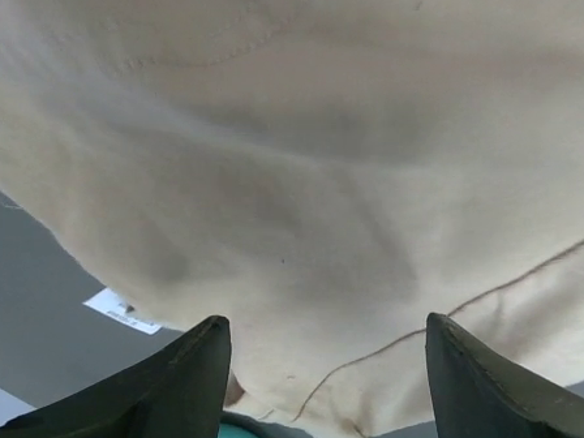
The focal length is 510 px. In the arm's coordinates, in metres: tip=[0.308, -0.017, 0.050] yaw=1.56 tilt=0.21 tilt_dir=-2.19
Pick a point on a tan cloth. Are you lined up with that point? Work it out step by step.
Tan cloth: at (325, 145)
Where the gripper would land: (337, 276)
Error right in the picture ~ -0.003 m
Error up in the picture ~ 0.047 m
Picture right, in the arm's axes = (cos(yaw), sin(yaw)) = (cos(1.56), sin(1.56)) = (0.011, 1.000)
Picture up, in the arm's axes = (-sin(yaw), cos(yaw)) = (-1.000, 0.011)
Move = error right * picture right + error up * picture up = -0.003 * (0.011, 1.000) + 0.047 * (-1.000, 0.011) = (-0.047, -0.002) m
Goal = tip + move = (0.308, -0.017) + (-0.047, -0.002) = (0.261, -0.019) m
Distance to move = sqrt((-0.047)**2 + (-0.002)**2) = 0.047 m
Lined up (within 0.02 m)? 0.047 >= 0.02, so no
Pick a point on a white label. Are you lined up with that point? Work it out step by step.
White label: at (108, 304)
Where the gripper would land: (337, 276)
Error right in the picture ~ -0.081 m
Error up in the picture ~ -0.019 m
Picture right, in the arm's axes = (cos(yaw), sin(yaw)) = (cos(1.56), sin(1.56)) = (0.011, 1.000)
Picture up, in the arm's axes = (-sin(yaw), cos(yaw)) = (-1.000, 0.011)
Move = error right * picture right + error up * picture up = -0.081 * (0.011, 1.000) + (-0.019) * (-1.000, 0.011) = (0.018, -0.081) m
Goal = tip + move = (0.308, -0.017) + (0.018, -0.081) = (0.326, -0.098) m
Distance to move = sqrt(0.018**2 + (-0.081)**2) = 0.083 m
Lined up (within 0.02 m)? 0.083 >= 0.02, so no
